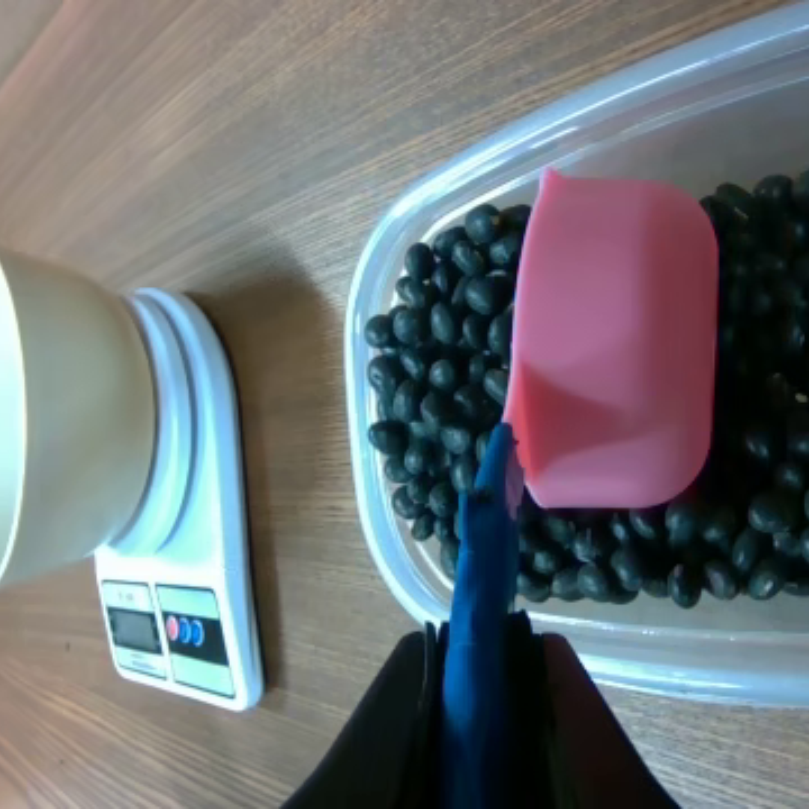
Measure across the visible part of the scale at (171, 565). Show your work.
True span ≈ 21.3 cm
Edge pixels: (146, 290), (186, 695)
Span in pixels = √((186 − 146)² + (695 − 290)²) = 407 px
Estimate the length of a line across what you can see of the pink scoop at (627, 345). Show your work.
True span ≈ 3.9 cm
Edge pixels: (516, 335), (715, 354)
Span in pixels = √((715 − 516)² + (354 − 335)²) = 200 px
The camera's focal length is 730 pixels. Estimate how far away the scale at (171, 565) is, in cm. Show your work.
Depth = focal length × true span ÷ span in pixels = 730 × 21.3 ÷ 407 = 38.2 cm
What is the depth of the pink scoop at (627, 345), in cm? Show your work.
Depth = focal length × true span ÷ span in pixels = 730 × 3.9 ÷ 200 = 14.2 cm
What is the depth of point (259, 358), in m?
0.361
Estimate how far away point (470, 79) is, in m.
0.266
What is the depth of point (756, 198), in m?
0.161
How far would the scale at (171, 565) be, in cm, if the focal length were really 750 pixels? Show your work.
Depth = focal length × true span ÷ span in pixels = 750 × 21.3 ÷ 407 = 39.3 cm
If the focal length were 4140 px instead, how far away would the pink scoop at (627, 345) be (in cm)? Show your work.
Depth = focal length × true span ÷ span in pixels = 4140 × 3.9 ÷ 200 = 80.7 cm
